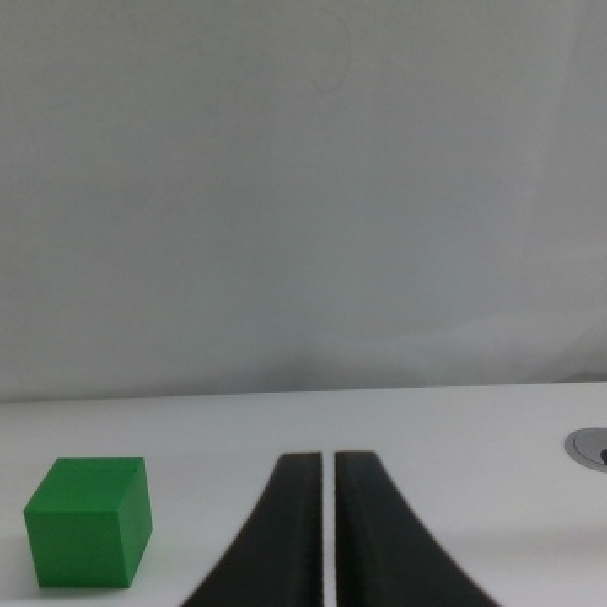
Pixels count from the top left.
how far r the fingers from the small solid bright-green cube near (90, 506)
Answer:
About 11.9 in from the small solid bright-green cube near (90, 506).
